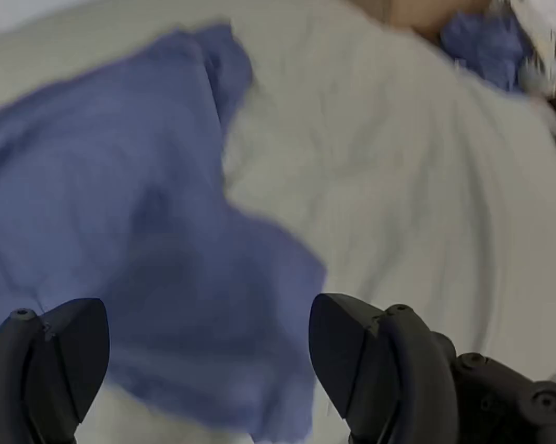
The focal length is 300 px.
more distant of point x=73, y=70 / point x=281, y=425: Point x=73, y=70.
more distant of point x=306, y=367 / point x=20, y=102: Point x=20, y=102.
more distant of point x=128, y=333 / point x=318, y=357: Point x=128, y=333.
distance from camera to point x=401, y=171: 296 millimetres.
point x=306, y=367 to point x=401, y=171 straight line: 209 millimetres.
